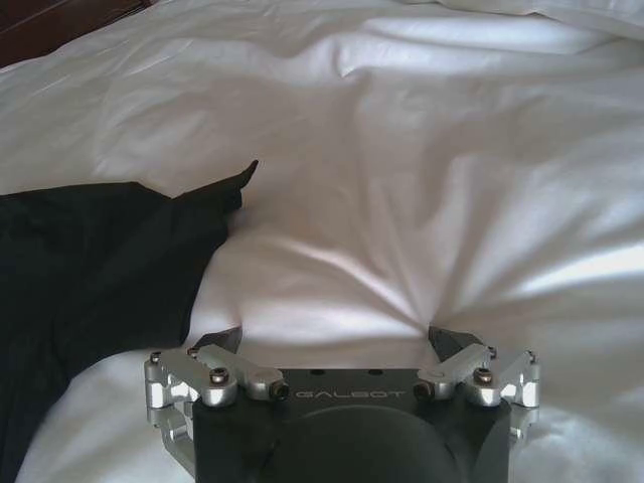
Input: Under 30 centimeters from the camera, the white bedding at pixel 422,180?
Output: yes
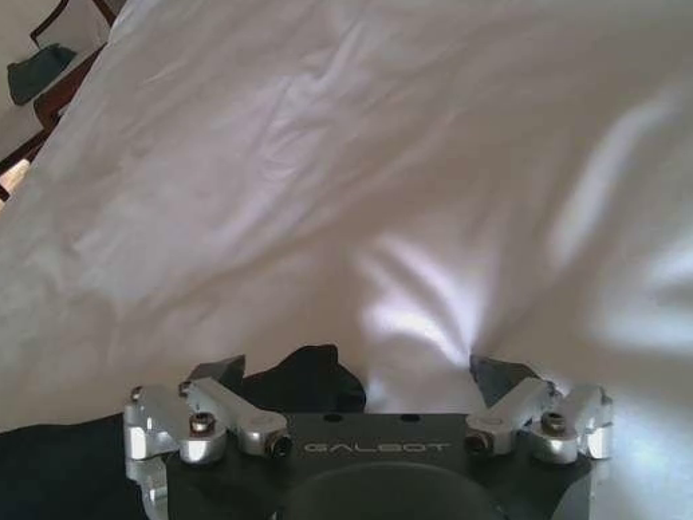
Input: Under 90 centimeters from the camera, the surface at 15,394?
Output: yes
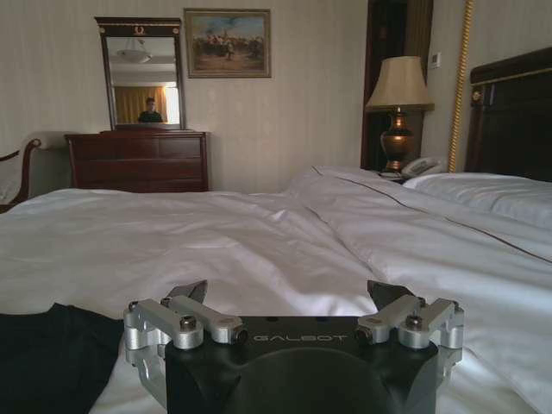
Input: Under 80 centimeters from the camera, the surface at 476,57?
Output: no
